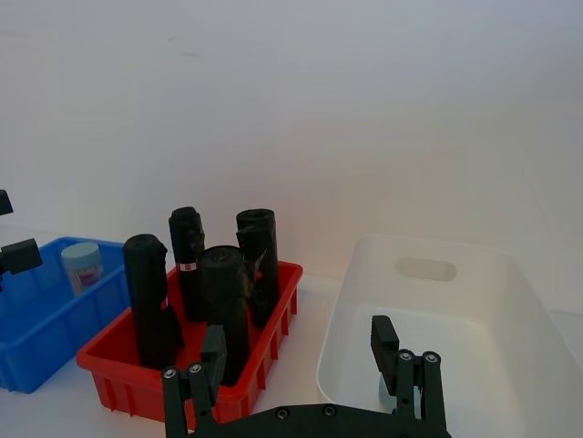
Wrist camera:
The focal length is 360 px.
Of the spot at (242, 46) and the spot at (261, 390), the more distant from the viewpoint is the spot at (242, 46).
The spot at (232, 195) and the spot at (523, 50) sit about 44.6 centimetres from each other.
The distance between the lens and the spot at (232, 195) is 61.2 centimetres.
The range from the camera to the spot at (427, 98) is 45.9 centimetres.
